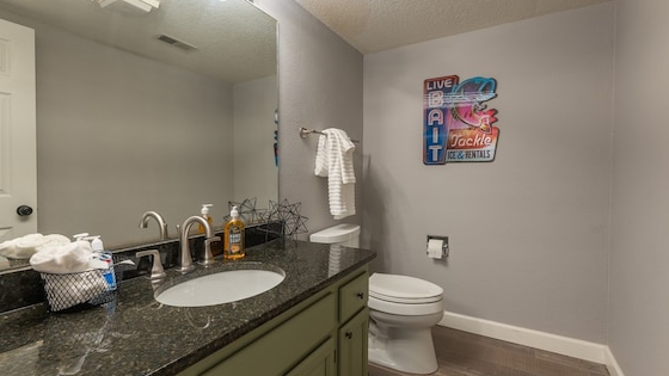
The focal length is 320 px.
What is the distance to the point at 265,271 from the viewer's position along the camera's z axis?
129 cm

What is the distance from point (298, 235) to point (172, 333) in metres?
1.27

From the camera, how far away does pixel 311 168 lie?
210cm

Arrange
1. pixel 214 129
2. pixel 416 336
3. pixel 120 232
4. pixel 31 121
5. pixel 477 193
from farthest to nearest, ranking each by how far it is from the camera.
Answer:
pixel 477 193, pixel 416 336, pixel 214 129, pixel 120 232, pixel 31 121

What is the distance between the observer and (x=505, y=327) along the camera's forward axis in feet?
7.53

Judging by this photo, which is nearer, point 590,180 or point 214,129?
point 214,129

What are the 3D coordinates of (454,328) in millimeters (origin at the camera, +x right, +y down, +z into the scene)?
(898, 1055, 2453)

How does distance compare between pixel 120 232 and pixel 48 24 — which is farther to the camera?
pixel 120 232

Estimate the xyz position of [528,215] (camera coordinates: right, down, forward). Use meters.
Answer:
(1.31, 0.18, 2.21)

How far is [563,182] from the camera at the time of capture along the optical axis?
211 centimetres

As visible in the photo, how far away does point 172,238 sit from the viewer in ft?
4.21

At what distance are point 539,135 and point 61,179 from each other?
2.51m

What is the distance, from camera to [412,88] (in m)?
2.54

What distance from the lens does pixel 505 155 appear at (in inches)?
88.7

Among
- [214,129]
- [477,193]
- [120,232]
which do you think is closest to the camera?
[120,232]

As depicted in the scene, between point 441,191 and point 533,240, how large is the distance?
68 centimetres

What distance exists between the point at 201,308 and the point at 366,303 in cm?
81

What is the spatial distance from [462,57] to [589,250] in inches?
60.1

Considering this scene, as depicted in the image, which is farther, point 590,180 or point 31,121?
point 590,180

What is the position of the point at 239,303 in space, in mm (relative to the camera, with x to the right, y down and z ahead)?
(-268, 326, 914)

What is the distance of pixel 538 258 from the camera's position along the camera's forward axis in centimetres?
219

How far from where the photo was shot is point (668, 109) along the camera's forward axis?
4.08ft

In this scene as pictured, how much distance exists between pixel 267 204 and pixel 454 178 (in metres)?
1.43
